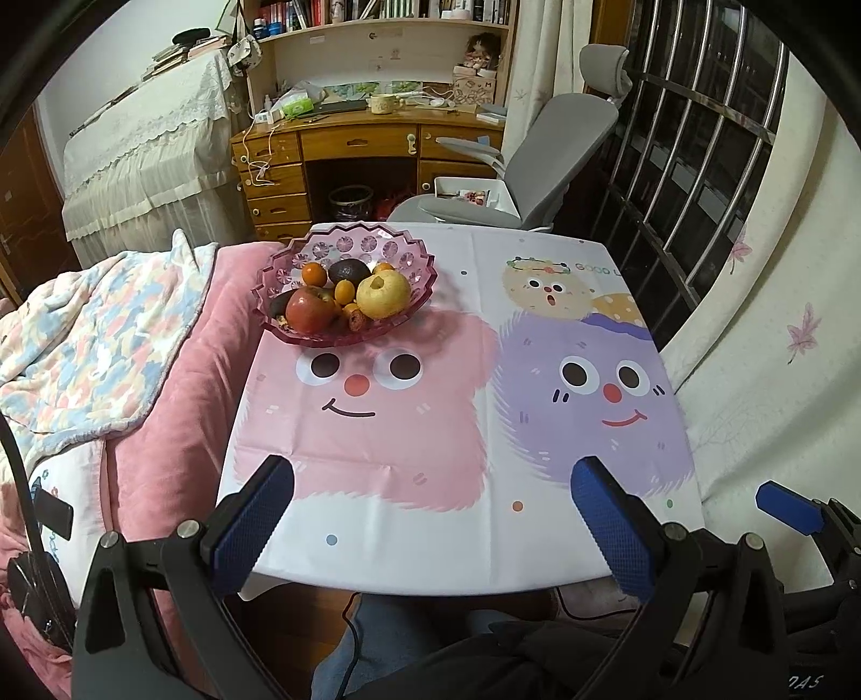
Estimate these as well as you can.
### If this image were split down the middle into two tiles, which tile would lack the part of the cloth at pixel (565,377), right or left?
left

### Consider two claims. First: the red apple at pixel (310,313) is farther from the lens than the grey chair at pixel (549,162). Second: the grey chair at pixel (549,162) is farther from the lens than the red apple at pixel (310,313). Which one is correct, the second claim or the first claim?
the second claim

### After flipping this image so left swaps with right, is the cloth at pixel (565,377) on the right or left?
left

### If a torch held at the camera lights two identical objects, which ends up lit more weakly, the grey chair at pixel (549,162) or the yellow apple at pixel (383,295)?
the grey chair

